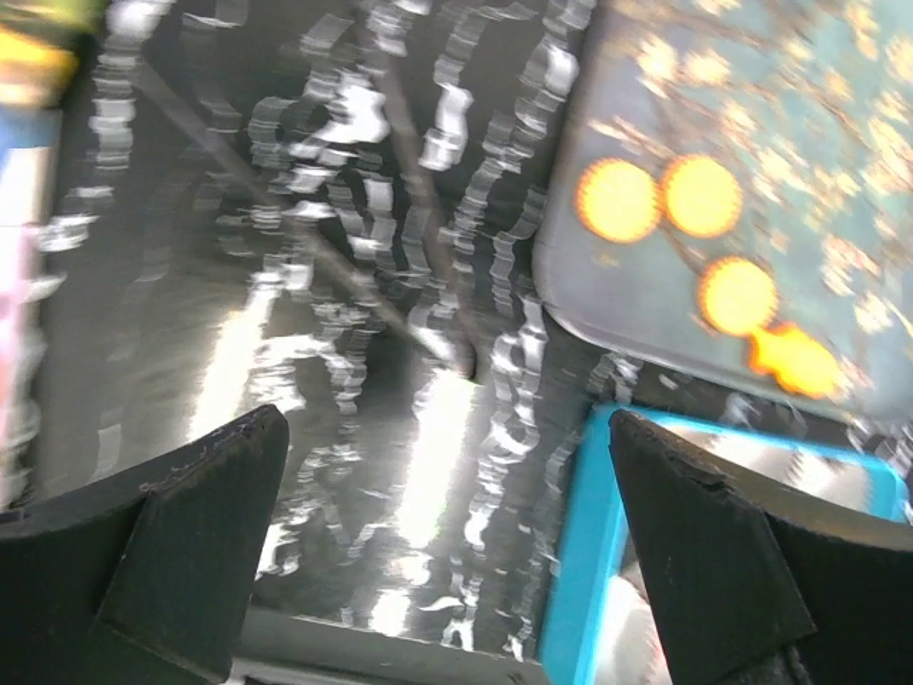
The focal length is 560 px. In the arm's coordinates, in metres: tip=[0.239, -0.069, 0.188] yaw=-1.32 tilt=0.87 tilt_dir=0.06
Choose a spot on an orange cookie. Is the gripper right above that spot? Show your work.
Orange cookie: pixel (616, 193)
Where the gripper would land: (388, 375)
Gap right in the image ≈ 0.134 m
Gap up in the image ≈ 0.110 m
Image right, in the arm's axes = (cos(yaw), sin(yaw)) = (cos(-1.32), sin(-1.32)) = (0.248, -0.969)
Image up, in the arm's axes = (-sin(yaw), cos(yaw)) = (0.969, 0.248)
Move = gap right × image right + gap up × image up = 0.134 × (0.248, -0.969) + 0.110 × (0.969, 0.248) = (0.140, -0.103) m
New position = tip + move = (0.239, -0.069) + (0.140, -0.103) = (0.379, -0.172) m
Length of the move = √(0.140² + (-0.103)²) = 0.174 m
Lined up (within 0.02 m)? 0.174 ≥ 0.02, so no
